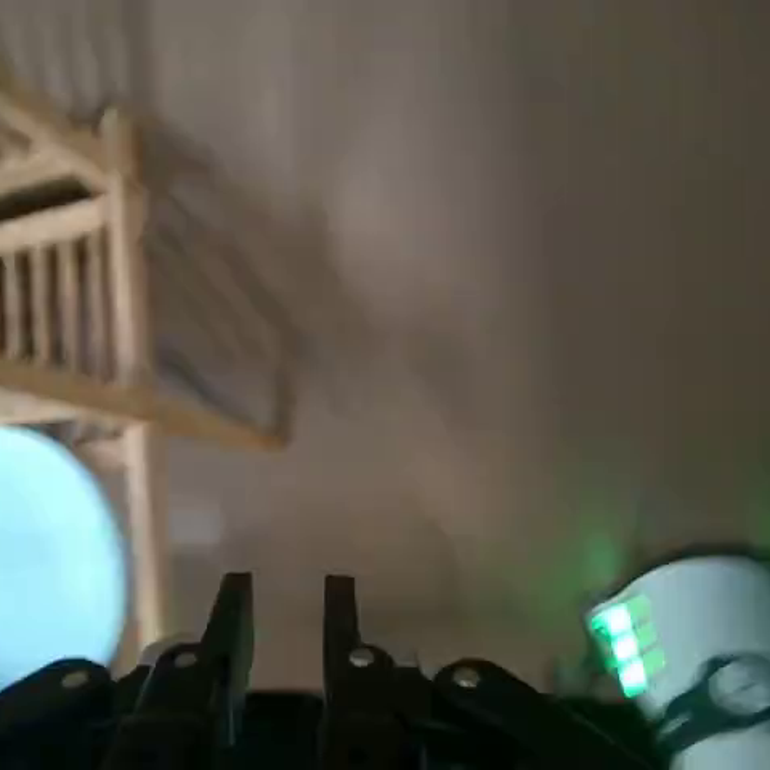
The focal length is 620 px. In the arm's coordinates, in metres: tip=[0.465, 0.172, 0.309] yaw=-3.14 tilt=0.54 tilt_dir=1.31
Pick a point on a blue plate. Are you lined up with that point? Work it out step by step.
Blue plate: pixel (4, 557)
Where the gripper would land: (387, 191)
Offset right in the image ~ -0.214 m
Offset up in the image ~ -0.179 m
Image right, in the arm's axes = (cos(yaw), sin(yaw)) = (cos(-3.14), sin(-3.14)) = (-1.000, -0.002)
Image up, in the arm's axes = (-sin(yaw), cos(yaw)) = (0.002, -1.000)
Move = offset right * image right + offset up * image up = -0.214 * (-1.000, -0.002) + (-0.179) * (0.002, -1.000) = (0.214, 0.179) m
Goal = tip + move = (0.465, 0.172) + (0.214, 0.179) = (0.679, 0.351) m
Length of the move = sqrt(0.214**2 + 0.179**2) = 0.279 m
Lined up (within 0.02 m)? 0.279 >= 0.02, so no
